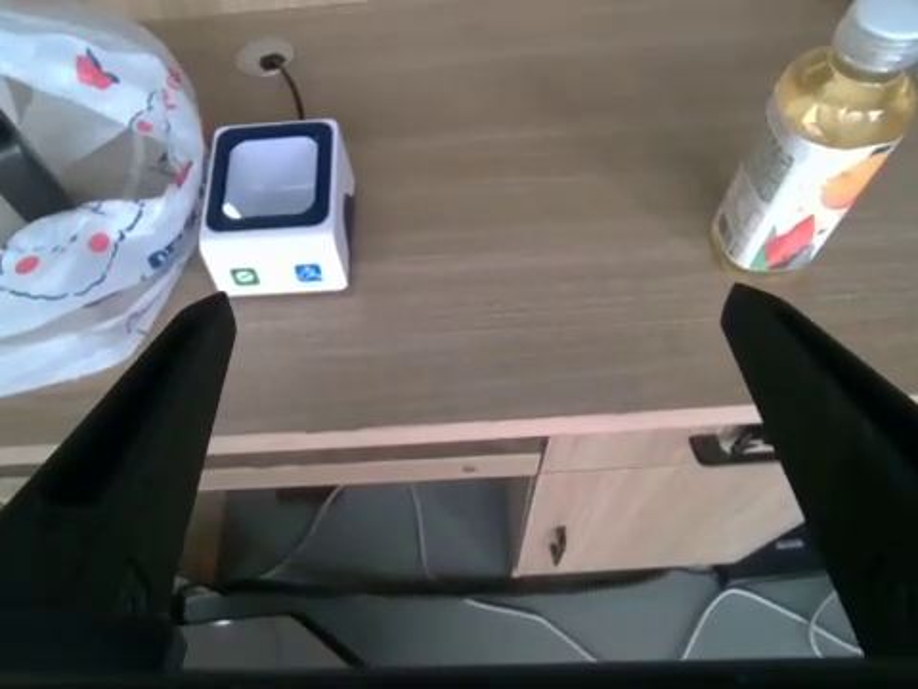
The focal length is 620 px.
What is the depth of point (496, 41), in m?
0.60
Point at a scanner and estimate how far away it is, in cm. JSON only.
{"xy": [276, 201], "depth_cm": 41.7}
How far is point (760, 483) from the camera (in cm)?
59.0
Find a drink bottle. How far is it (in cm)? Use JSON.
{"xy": [811, 142], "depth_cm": 33.5}
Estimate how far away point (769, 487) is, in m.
0.60
